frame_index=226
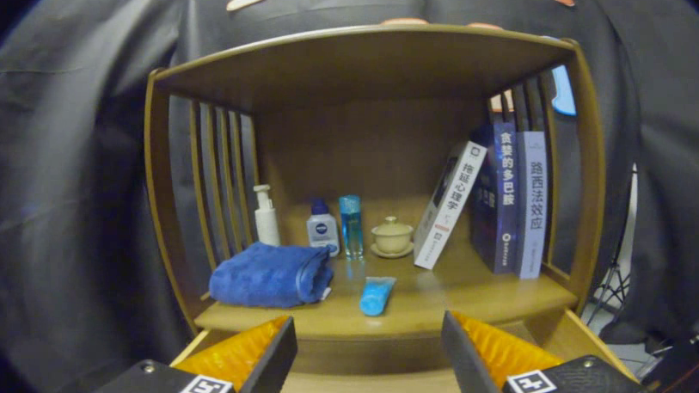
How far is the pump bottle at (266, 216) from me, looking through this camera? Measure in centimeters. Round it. 54 cm.
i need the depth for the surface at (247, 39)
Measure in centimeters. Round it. 66 cm.
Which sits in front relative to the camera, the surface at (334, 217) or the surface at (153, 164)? The surface at (153, 164).
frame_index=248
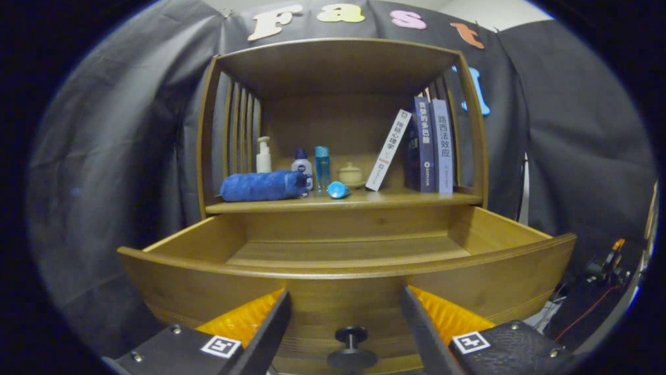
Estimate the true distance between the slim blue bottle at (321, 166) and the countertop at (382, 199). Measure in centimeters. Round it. 28 cm.
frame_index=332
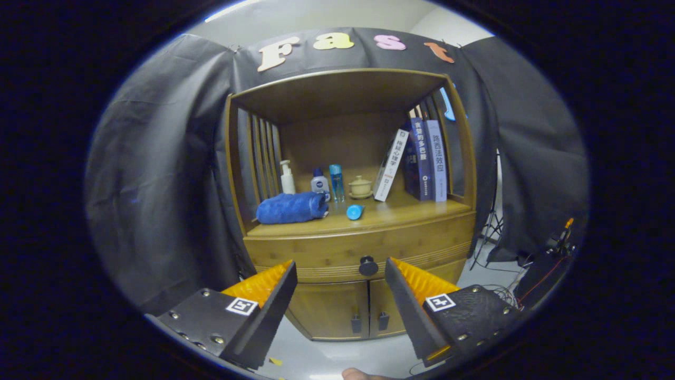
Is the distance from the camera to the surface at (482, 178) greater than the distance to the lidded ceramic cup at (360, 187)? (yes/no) Yes.
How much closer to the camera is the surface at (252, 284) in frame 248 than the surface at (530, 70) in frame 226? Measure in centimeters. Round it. 19 cm.
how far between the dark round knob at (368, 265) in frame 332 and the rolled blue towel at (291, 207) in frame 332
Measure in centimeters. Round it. 22 cm.
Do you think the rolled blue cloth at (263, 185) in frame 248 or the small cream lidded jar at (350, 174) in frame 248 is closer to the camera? The rolled blue cloth.
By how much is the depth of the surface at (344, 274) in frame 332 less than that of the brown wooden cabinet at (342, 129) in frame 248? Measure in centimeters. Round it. 37 cm.
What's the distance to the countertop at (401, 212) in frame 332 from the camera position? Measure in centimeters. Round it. 38 cm.
